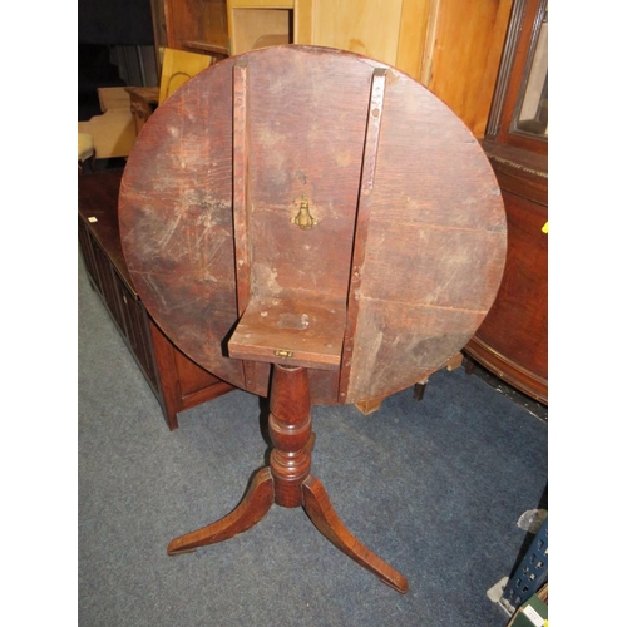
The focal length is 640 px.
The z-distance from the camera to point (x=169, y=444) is 2.0 metres.
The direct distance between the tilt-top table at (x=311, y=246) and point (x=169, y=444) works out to 1.0 metres.
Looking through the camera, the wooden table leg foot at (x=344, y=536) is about 1.6 metres away.
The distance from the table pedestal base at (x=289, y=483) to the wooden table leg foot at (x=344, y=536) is 0.2 metres.
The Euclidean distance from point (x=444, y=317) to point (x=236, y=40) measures 1.3 metres.
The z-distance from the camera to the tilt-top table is 1.3 metres.
